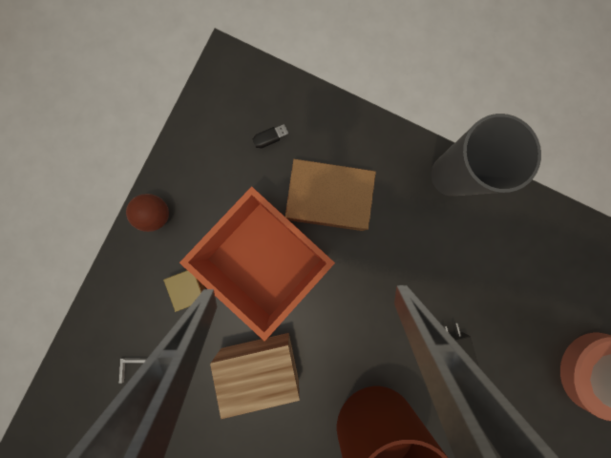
dist the hex key at (128, 360) to pixel (59, 214) (millimeters): 1129
dist the block at (255, 376) to the bin at (257, 263) (millimeters): 113
dist the plug at (269, 136) to the box at (330, 195) (millimeters): 98
dist the ball at (147, 212) to the cup at (490, 158) (millimeters): 359
dist pixel (69, 111) to pixel (287, 457) (millimeters): 1421
dist pixel (271, 52) to pixel (234, 72) (millimeters): 1016
depth to the box at (330, 195) (millimeters): 311
